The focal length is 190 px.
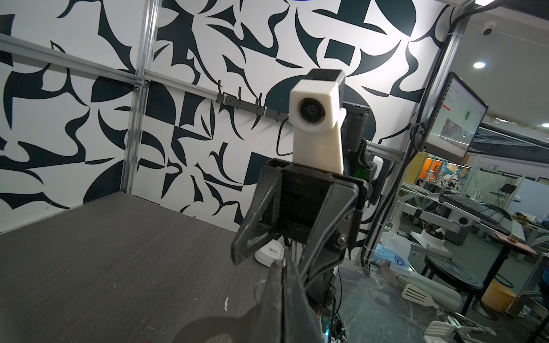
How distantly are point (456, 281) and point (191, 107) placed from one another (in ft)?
5.930

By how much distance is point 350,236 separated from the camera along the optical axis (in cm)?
16.9

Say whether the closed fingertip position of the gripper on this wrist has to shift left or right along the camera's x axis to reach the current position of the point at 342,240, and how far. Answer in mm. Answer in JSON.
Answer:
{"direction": "right", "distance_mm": 51}

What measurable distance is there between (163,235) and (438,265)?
1670 mm

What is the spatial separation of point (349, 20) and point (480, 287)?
65.33 inches

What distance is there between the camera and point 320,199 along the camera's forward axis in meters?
0.171

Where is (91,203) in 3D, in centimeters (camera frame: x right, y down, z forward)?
(-64.8, 12.6, 65.0)

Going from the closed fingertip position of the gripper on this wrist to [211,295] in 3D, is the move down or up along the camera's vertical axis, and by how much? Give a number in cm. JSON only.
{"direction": "down", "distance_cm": 25.1}

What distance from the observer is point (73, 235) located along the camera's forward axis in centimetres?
51.2

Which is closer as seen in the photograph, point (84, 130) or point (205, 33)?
point (84, 130)

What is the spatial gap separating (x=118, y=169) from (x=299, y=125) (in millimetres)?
907

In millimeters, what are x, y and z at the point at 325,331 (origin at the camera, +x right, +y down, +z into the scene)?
(100, 359, 438)

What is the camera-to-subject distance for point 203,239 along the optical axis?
2.125 ft

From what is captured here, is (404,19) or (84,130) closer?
(84,130)

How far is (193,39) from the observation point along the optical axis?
0.711 metres

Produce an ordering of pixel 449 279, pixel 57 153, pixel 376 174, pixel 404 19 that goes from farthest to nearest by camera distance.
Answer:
pixel 449 279, pixel 404 19, pixel 57 153, pixel 376 174

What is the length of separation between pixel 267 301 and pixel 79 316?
0.518 m

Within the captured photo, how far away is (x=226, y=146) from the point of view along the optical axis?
0.765 metres

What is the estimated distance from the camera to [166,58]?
0.730 m

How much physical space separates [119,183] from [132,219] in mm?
250

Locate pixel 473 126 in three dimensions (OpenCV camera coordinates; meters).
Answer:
(0.667, -0.122, 0.667)

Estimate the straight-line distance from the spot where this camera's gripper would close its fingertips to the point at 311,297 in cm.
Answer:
41.4

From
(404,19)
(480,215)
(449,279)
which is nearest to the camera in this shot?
(480,215)

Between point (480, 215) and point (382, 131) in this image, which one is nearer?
point (480, 215)

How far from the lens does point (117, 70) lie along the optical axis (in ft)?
2.073

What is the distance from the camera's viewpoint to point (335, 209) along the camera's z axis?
14.1cm

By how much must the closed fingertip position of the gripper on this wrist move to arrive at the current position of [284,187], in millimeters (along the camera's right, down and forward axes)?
(4, -30, 88)
